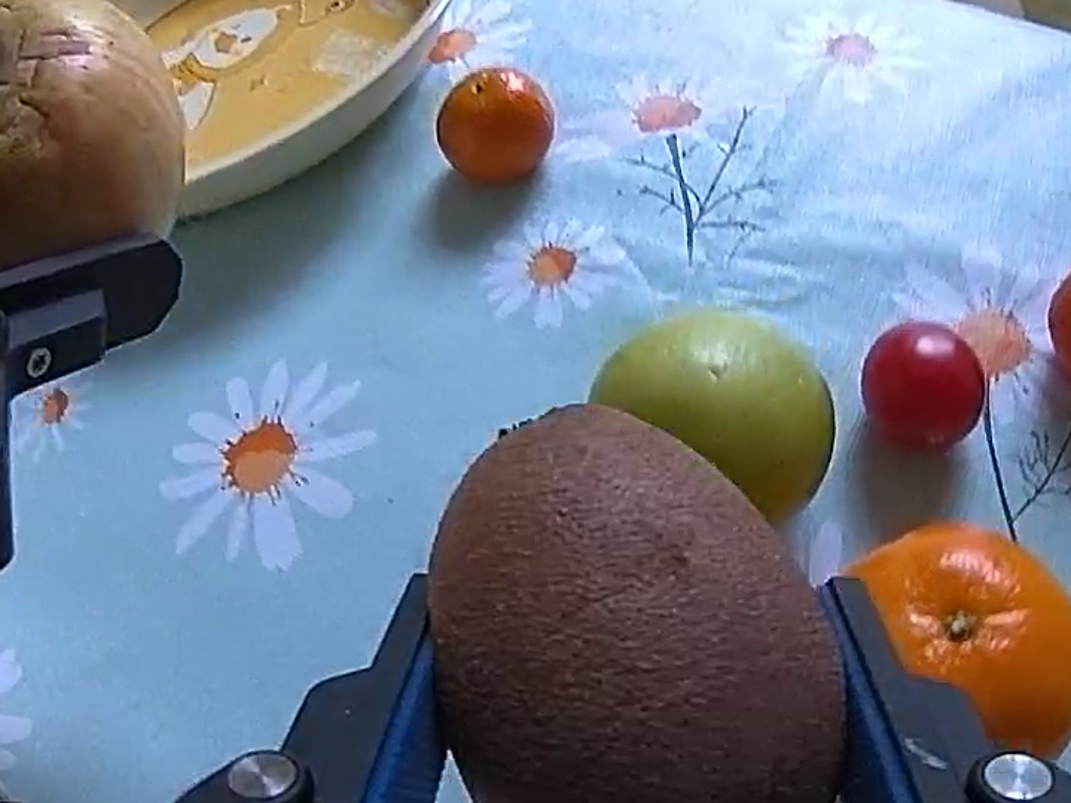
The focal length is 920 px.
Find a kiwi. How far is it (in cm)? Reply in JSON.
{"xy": [640, 668], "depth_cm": 9.2}
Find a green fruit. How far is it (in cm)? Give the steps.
Pixel: (731, 385)
Edge pixels: (639, 335), (829, 460)
Size in the image = sqrt((829 - 639)^2 + (460 - 335)^2) = 227 px
True size ≈ 4.9 cm
Depth = focal length * true size / size in the image = 920 * 4.9 / 227 = 19.9 cm
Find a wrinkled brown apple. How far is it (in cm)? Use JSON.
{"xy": [20, 131], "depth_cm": 11.9}
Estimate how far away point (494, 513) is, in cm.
10.9
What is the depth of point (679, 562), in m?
0.099
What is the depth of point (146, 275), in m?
0.140
